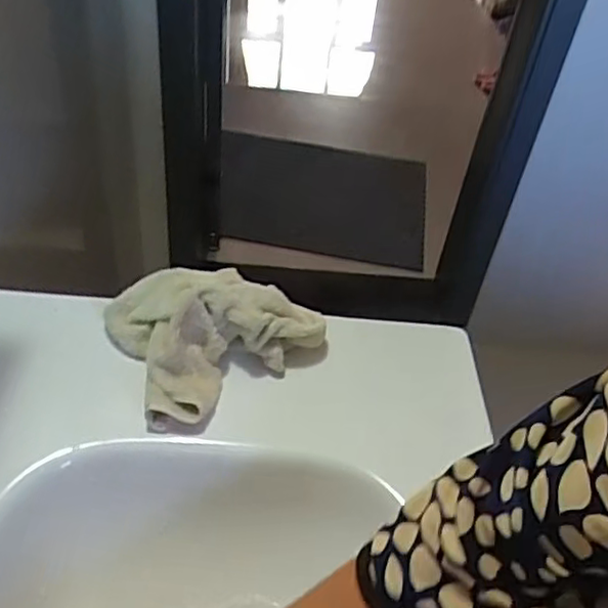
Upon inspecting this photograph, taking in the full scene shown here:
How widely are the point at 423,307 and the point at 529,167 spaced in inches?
22.58

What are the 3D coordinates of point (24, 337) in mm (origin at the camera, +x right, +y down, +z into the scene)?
(-233, 28, 550)

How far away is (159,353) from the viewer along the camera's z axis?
0.507 m

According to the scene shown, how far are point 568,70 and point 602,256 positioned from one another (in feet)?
1.740

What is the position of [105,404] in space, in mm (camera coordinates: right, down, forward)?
(-167, 85, 557)

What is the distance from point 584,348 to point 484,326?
29.0cm

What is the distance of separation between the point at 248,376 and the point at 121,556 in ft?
0.532

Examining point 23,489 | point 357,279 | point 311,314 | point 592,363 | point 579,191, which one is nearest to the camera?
point 23,489

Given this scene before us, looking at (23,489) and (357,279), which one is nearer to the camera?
(23,489)

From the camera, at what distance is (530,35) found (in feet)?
4.190

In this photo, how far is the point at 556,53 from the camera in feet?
4.120

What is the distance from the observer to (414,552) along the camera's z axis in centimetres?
35.4

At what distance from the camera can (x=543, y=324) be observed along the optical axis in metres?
1.648

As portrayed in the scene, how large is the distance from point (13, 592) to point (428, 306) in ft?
5.071

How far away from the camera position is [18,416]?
0.569 meters

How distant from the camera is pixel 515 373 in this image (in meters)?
1.644

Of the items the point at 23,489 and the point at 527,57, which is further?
the point at 527,57

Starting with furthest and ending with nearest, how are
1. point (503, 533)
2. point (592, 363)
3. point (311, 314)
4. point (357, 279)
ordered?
point (357, 279)
point (592, 363)
point (311, 314)
point (503, 533)

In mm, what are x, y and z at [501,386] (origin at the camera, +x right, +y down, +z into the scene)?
(484, 203, 1641)

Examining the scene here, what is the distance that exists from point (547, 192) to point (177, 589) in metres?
1.281

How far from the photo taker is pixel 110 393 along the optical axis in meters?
0.553

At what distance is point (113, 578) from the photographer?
0.474m

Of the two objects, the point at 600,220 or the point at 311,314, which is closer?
the point at 311,314
